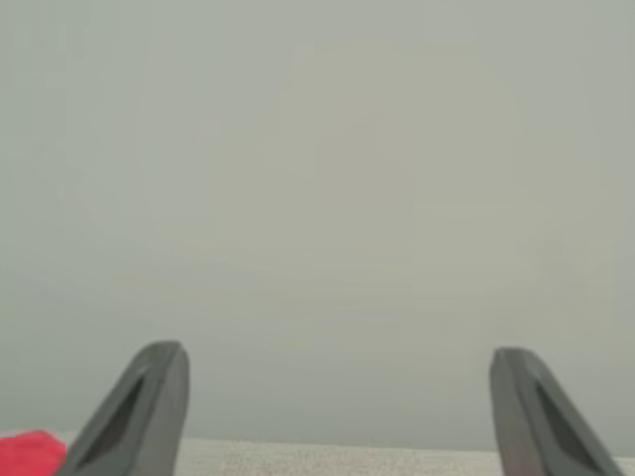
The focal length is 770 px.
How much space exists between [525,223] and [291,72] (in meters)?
0.209

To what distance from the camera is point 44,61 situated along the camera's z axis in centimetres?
59.1

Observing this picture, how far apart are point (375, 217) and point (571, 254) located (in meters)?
0.153

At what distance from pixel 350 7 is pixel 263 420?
350 millimetres

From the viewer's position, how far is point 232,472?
41.7 centimetres

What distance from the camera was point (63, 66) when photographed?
590 millimetres

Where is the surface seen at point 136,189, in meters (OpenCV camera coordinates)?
(-0.146, -0.039, 0.614)

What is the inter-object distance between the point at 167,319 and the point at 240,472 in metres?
0.252

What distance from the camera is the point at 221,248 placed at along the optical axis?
24.42 inches

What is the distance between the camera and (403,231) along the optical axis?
23.53 inches

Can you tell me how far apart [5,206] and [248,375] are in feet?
0.813

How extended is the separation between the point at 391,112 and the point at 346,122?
0.034m

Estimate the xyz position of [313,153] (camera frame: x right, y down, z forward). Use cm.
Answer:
(-0.4, -6.4, 58.7)

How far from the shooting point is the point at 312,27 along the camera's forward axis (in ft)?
1.830

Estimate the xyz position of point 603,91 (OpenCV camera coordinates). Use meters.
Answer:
(0.200, -0.103, 0.547)

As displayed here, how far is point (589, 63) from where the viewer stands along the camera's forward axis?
542 mm

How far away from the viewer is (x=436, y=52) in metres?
0.552

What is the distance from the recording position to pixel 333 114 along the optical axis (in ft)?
1.889
